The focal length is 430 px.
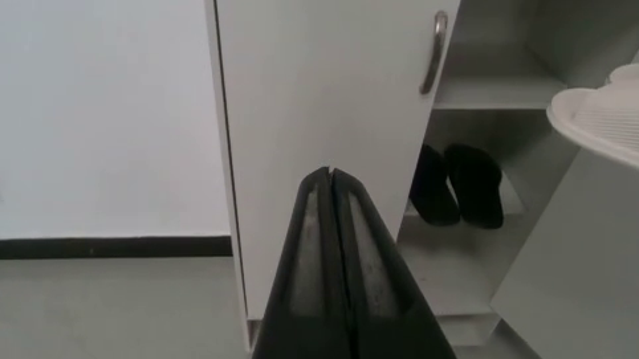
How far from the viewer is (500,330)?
33.71 inches

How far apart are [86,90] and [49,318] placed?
0.451 metres

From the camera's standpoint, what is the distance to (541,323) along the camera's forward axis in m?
0.655

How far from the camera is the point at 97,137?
715 mm

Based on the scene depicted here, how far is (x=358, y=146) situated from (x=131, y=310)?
1.981 feet

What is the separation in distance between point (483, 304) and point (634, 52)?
44.6 cm

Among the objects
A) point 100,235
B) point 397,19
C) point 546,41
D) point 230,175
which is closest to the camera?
point 397,19

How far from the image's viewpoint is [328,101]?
433 millimetres

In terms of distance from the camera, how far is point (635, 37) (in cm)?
46.9

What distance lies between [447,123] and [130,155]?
1.814 ft

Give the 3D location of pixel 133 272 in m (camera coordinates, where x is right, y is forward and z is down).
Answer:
(-0.390, 0.877, 0.193)

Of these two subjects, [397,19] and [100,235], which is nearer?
[397,19]

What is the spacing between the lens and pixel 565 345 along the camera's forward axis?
0.628 metres

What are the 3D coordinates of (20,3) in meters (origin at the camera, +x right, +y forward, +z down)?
(-0.406, 0.575, -0.239)

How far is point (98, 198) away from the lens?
2.626 ft

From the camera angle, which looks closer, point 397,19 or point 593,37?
point 397,19

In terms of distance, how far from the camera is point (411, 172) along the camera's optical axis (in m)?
0.511

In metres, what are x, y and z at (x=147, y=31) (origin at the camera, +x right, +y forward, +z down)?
(-0.246, 0.615, -0.211)

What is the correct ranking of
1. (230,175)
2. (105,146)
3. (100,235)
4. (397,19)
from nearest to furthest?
(397,19) → (230,175) → (105,146) → (100,235)

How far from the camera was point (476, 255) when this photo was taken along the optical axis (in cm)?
81.9

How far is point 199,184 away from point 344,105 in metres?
0.449

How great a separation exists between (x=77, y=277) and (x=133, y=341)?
0.204m

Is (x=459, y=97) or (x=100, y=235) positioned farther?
(x=100, y=235)
